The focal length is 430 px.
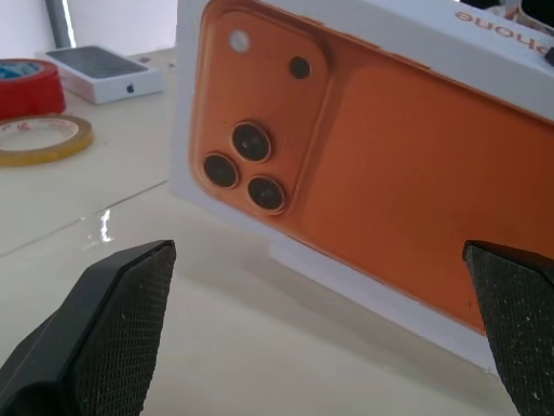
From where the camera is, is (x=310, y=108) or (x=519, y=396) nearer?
(x=519, y=396)

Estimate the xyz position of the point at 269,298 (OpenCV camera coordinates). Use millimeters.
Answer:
(-4, 53, 248)

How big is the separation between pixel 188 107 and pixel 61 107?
1.265 ft

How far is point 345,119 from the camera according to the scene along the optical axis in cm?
15.5

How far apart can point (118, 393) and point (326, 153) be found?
0.12 meters

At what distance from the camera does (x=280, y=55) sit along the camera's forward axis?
15.5cm

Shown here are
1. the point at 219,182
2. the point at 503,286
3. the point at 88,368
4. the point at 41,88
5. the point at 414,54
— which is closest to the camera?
the point at 88,368

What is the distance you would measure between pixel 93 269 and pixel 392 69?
0.11 metres

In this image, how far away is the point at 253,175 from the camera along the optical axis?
186 millimetres

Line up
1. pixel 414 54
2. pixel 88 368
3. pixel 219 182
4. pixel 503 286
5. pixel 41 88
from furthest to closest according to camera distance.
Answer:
pixel 41 88 → pixel 219 182 → pixel 414 54 → pixel 503 286 → pixel 88 368

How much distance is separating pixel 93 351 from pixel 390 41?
0.12 m

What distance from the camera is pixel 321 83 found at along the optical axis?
0.503 ft

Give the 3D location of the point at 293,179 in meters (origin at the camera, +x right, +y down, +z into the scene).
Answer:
(0.007, -0.012, 0.178)

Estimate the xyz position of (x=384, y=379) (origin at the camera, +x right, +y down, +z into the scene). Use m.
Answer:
(0.052, 0.083, 0.201)

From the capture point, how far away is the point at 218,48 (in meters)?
0.17

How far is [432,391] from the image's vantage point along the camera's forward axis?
195 mm

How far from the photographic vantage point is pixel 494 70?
0.12 meters

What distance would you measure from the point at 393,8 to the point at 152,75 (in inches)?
19.43

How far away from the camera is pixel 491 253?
0.09 meters

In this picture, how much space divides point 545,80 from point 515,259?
0.06 meters

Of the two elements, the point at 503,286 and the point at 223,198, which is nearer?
the point at 503,286

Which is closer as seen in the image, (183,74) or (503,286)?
(503,286)

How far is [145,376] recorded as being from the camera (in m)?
0.08
